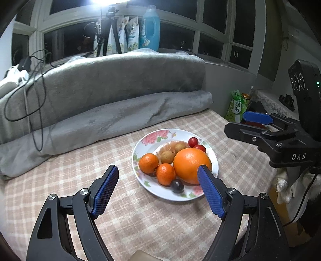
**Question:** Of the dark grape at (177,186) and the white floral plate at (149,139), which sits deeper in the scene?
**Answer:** white floral plate

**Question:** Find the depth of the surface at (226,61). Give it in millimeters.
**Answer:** 1486

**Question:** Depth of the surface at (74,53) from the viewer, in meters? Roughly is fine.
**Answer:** 0.66

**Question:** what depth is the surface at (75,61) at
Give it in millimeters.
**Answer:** 219

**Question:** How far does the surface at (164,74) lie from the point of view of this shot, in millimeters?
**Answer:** 347

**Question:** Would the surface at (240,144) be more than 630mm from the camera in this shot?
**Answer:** nope

